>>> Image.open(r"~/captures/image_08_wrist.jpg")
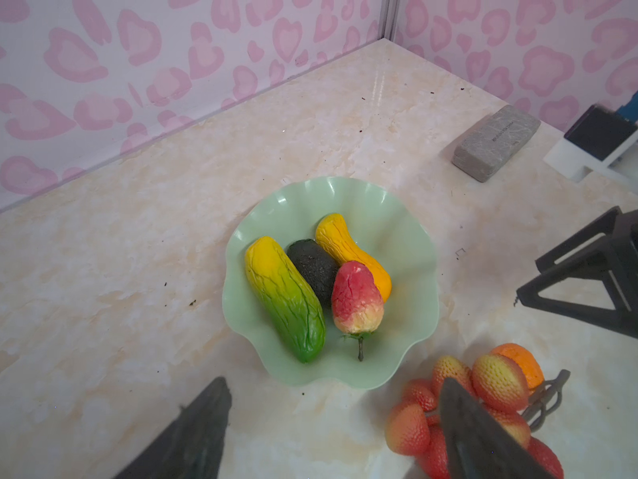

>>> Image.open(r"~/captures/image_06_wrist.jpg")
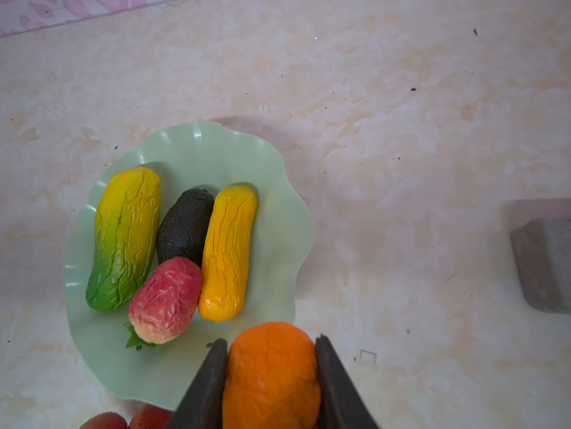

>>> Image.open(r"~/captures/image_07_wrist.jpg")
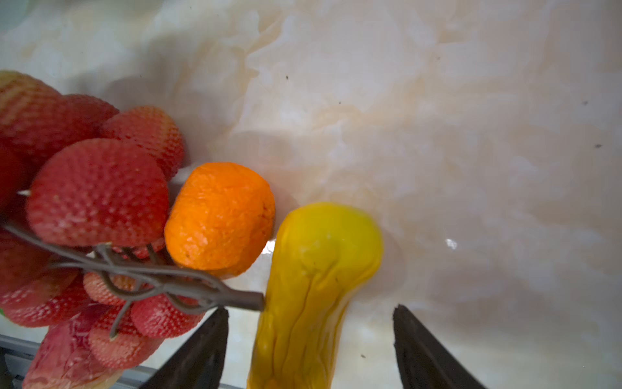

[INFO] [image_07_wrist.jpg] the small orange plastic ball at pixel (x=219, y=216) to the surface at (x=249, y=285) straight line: 6.8 cm.
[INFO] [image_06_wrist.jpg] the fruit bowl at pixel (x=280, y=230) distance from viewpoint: 22.0 cm.
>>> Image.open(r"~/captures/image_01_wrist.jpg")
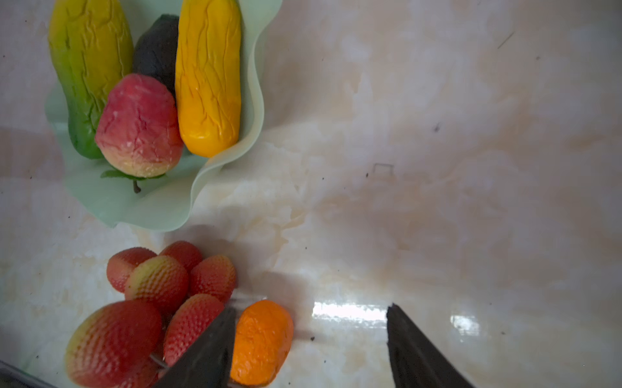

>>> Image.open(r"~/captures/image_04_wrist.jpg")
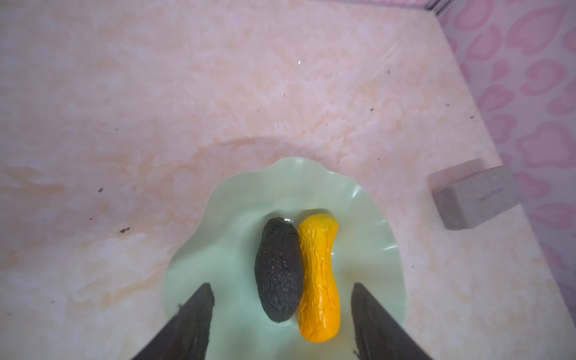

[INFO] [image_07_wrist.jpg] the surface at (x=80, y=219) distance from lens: 7.4 cm.
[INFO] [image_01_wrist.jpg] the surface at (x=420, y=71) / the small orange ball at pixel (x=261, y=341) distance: 19.8 cm.
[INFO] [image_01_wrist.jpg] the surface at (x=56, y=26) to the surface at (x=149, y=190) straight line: 12.2 cm.
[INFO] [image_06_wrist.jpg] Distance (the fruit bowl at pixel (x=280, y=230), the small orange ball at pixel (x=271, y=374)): 14.4 cm.
